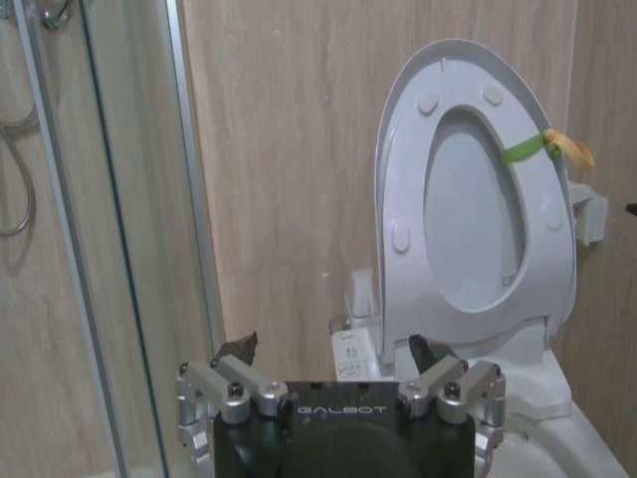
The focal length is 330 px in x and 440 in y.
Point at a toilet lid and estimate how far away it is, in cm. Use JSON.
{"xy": [476, 243], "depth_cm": 68.8}
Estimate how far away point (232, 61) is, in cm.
85.6
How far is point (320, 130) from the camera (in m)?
0.91
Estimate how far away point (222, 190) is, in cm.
92.1
